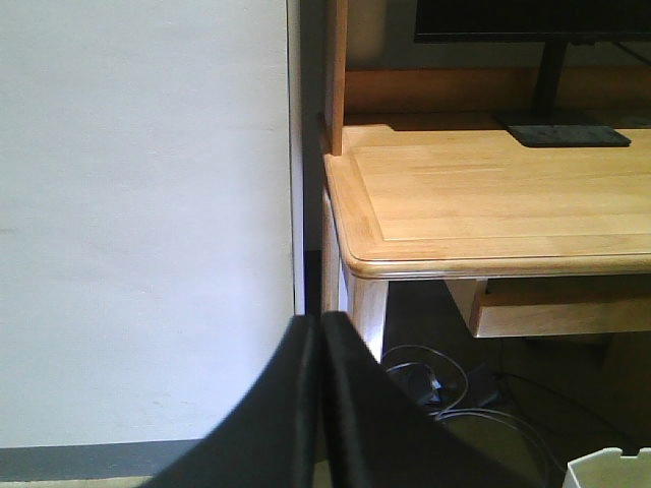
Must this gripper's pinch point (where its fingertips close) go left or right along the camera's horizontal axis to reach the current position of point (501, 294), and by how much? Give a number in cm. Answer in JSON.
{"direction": "right", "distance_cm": 20.7}

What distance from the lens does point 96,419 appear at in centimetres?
98.0

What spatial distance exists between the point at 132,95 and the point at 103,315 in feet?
1.294

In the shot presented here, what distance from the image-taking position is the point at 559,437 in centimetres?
121.0

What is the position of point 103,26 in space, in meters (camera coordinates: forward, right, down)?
(0.658, -0.275, -0.254)

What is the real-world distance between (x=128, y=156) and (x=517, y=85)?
0.704 m

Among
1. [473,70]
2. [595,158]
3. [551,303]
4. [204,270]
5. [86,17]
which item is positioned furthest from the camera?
[473,70]

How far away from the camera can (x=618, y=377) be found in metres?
1.340

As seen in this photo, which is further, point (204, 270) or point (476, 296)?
point (204, 270)

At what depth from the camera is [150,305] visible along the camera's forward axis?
2.859ft

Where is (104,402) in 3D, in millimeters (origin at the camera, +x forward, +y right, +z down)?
(963, -400, 341)

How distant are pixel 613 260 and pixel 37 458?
3.586ft

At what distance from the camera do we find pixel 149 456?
1.043 metres

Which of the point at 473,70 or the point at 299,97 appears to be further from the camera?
the point at 473,70

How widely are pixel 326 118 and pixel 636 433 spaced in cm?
108.8

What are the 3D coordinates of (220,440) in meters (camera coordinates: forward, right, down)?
(0.069, -0.013, 0.030)

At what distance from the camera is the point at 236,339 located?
3.013 feet

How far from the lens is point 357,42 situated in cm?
93.7

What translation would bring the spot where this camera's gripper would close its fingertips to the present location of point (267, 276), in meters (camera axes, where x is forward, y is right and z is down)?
(0.741, -0.083, 0.062)

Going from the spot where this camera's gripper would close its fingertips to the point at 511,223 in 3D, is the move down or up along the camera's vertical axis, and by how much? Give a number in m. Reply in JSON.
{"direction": "up", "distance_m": 0.029}

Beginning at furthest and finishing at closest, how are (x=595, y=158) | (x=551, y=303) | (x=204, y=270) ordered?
(x=204, y=270) → (x=595, y=158) → (x=551, y=303)

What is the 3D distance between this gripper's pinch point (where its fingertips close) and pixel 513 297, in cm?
49.5

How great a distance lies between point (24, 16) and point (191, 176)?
291mm

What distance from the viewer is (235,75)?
700 mm

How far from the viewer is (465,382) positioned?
1.342 meters

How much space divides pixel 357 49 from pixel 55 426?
0.923 meters
